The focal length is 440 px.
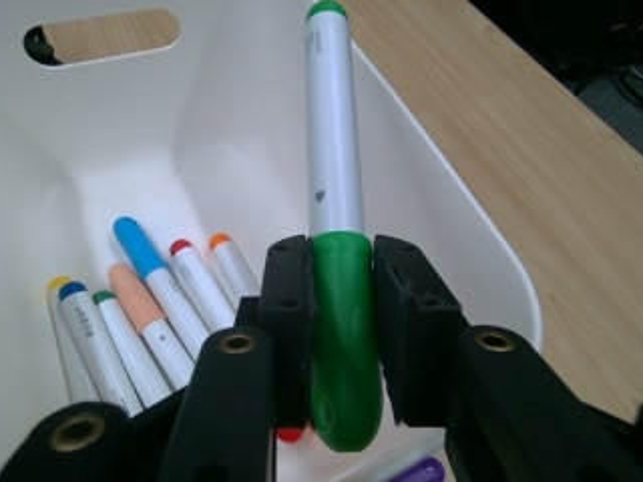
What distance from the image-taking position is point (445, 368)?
2.97 inches

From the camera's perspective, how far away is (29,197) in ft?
0.858

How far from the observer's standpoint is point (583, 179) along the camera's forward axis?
0.374m

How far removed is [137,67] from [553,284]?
31.1 cm

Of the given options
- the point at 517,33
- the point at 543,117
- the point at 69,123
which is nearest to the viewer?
the point at 69,123

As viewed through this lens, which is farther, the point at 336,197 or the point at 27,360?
the point at 27,360

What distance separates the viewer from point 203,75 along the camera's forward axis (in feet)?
0.922

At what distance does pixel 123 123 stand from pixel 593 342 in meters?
0.342

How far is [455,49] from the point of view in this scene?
453mm

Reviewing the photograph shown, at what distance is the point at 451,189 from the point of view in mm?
149

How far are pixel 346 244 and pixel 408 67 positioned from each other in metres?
0.380

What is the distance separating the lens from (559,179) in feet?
1.215

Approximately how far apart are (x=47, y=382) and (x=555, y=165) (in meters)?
0.400

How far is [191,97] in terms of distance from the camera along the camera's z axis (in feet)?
0.955

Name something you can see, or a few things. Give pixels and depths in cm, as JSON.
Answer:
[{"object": "marker", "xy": [336, 181], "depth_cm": 10.3}]

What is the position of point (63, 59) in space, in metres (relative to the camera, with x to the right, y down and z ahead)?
(-0.221, -0.156, 0.363)

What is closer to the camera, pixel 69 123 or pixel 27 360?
pixel 27 360

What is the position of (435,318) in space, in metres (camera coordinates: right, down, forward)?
(0.019, 0.013, 0.073)
